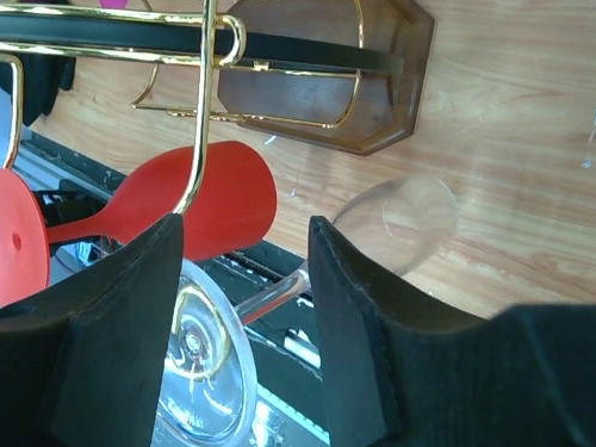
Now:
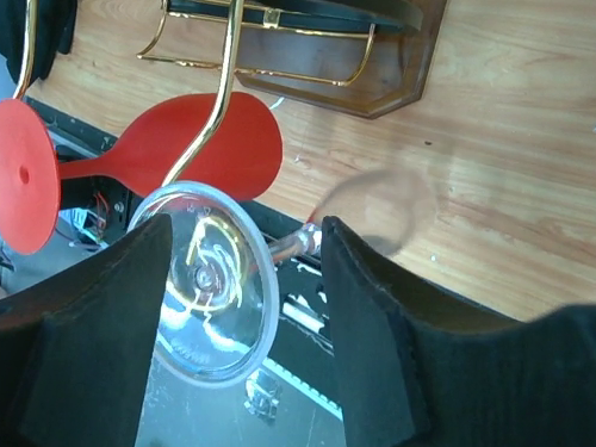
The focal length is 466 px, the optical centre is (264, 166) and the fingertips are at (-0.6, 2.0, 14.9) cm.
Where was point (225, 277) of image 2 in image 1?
[209, 342]
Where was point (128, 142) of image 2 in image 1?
[119, 200]
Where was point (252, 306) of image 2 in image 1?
[232, 374]
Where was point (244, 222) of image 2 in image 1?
[215, 296]
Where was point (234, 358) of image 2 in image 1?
[226, 422]
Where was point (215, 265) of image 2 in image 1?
[199, 330]
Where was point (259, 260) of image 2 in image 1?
[231, 331]
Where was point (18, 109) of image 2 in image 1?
[9, 178]
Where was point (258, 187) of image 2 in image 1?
[252, 236]
